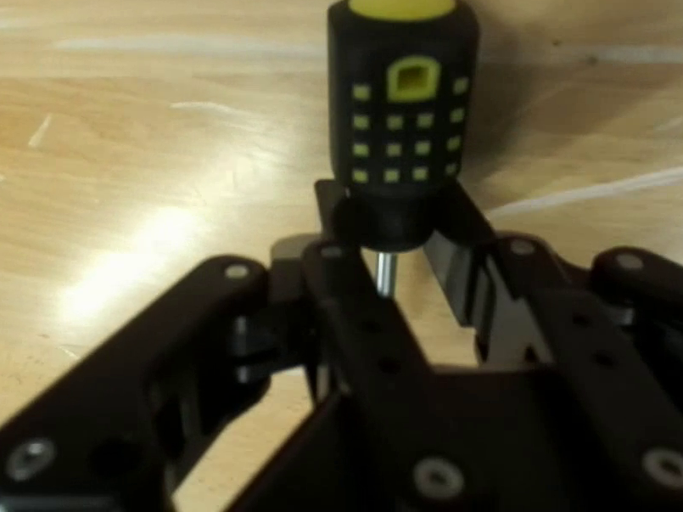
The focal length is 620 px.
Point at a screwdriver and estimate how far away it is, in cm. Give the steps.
Location: (404, 30)
Edges: (330, 142), (463, 140)
Size in the image = sqrt((463 - 330)**2 + (142 - 140)**2) = 133 px
Actual size ~ 3.0 cm
Distance = focal length * actual size / size in the image = 620 * 3.0 / 133 = 14.0 cm
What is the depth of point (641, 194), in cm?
17.3
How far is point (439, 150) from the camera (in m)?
0.141
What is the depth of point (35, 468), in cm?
7.6
